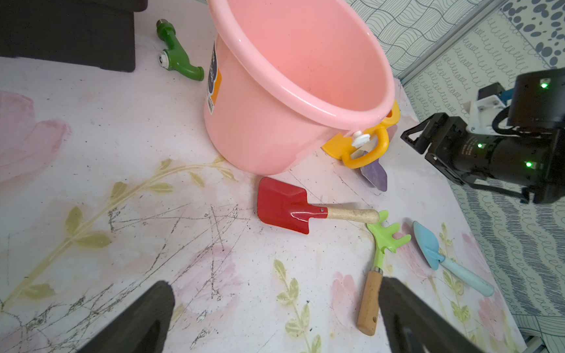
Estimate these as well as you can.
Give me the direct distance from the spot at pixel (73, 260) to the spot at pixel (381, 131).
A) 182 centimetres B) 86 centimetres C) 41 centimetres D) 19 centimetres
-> C) 41 centimetres
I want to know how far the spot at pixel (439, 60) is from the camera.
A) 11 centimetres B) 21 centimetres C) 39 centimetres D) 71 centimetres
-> D) 71 centimetres
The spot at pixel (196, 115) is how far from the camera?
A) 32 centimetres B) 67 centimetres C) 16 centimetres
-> A) 32 centimetres
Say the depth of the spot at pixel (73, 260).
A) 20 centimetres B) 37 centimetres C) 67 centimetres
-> A) 20 centimetres
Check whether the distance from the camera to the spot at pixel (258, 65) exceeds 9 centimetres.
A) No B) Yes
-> B) Yes
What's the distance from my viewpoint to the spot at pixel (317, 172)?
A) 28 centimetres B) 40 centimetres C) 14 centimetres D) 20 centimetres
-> B) 40 centimetres
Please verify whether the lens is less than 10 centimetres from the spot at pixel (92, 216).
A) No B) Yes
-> A) No
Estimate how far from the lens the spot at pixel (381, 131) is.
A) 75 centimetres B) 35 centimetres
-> B) 35 centimetres
